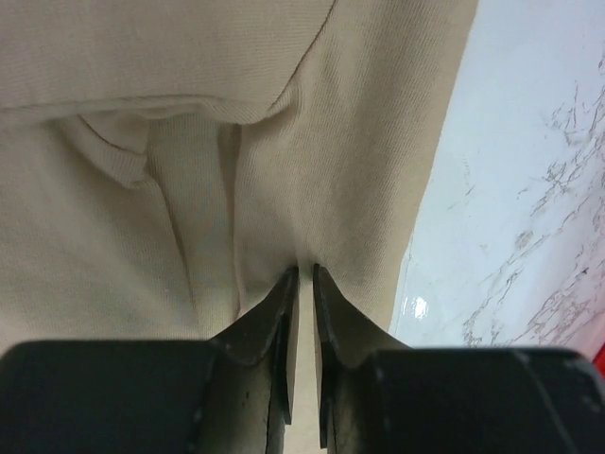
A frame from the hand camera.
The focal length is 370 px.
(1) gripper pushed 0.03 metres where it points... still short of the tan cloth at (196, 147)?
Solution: nope
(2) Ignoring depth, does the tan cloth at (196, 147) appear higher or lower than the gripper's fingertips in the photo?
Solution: higher
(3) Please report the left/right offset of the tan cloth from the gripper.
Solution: left: 0.034 metres
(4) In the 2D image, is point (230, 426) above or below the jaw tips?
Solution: below
